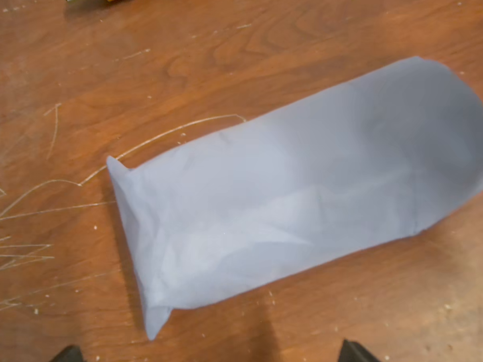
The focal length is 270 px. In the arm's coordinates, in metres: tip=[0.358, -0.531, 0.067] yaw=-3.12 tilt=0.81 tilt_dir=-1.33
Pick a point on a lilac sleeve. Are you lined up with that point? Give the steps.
Lilac sleeve: pixel (314, 197)
Where the gripper would land if lowered straight down: (235, 334)
Gap right in the image ≈ 0.042 m
Gap up in the image ≈ 0.058 m
Image right, in the arm's axes = (cos(yaw), sin(yaw)) = (cos(-3.12), sin(-3.12)) = (-1.000, -0.022)
Image up, in the arm's axes = (-sin(yaw), cos(yaw)) = (0.022, -1.000)
Move = gap right · image right + gap up · image up = 0.042 · (-1.000, -0.022) + 0.058 · (0.022, -1.000) = (-0.041, -0.059) m
Target = tip + move = (0.358, -0.531) + (-0.041, -0.059) = (0.317, -0.590) m
Length of the move = √((-0.041)² + (-0.059)²) = 0.072 m
Lined up (within 0.02 m)? 0.072 ≥ 0.02, so no
